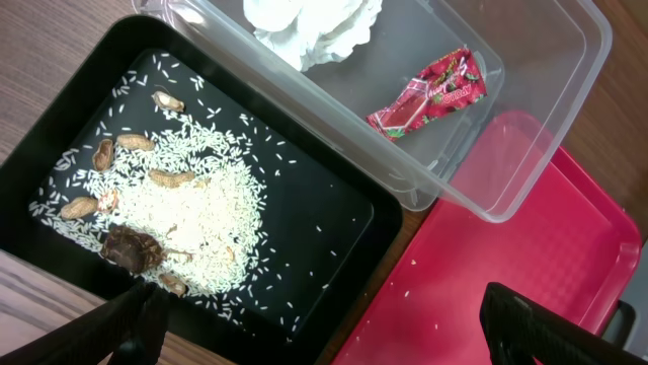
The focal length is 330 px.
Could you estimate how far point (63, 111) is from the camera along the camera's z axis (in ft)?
0.740

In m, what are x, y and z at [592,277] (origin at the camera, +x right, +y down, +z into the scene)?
(0.346, 0.120, 0.418)

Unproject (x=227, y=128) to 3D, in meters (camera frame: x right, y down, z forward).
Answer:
(-0.083, -0.048, 0.282)

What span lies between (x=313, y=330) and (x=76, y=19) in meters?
0.323

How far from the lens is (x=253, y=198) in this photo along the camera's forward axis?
29.3cm

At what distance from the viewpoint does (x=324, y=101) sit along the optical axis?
0.686ft

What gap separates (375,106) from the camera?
0.318 metres

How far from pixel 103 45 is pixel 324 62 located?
0.526 ft

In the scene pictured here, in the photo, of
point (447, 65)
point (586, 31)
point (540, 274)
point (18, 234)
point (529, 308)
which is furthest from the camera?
point (540, 274)

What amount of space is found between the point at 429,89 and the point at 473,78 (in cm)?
5.3

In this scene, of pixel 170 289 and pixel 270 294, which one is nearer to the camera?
pixel 170 289

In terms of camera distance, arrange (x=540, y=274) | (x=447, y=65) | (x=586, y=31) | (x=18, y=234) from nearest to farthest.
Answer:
(x=18, y=234), (x=586, y=31), (x=447, y=65), (x=540, y=274)

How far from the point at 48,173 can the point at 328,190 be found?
225 mm

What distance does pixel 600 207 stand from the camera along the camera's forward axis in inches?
16.06

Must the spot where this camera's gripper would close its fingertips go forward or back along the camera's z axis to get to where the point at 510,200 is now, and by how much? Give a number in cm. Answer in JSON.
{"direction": "forward", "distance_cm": 15.1}

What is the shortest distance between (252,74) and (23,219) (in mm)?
207

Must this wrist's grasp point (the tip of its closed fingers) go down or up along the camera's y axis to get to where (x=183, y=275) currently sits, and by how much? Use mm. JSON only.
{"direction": "down", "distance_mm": 45}

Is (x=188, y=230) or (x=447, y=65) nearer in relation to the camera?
(x=188, y=230)

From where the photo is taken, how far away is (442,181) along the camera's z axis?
0.227 meters

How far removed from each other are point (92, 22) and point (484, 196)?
1.105 ft

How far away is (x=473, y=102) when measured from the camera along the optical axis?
12.83 inches

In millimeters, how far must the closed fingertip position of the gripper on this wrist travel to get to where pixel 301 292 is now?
229

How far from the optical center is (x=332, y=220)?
31.6 centimetres

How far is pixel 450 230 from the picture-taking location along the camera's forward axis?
0.353 m

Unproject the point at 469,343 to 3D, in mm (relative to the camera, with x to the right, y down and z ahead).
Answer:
(166, 182, 372)

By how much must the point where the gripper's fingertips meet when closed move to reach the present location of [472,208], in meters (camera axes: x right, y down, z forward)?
(0.108, -0.016, 0.141)

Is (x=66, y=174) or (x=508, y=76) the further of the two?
(x=508, y=76)
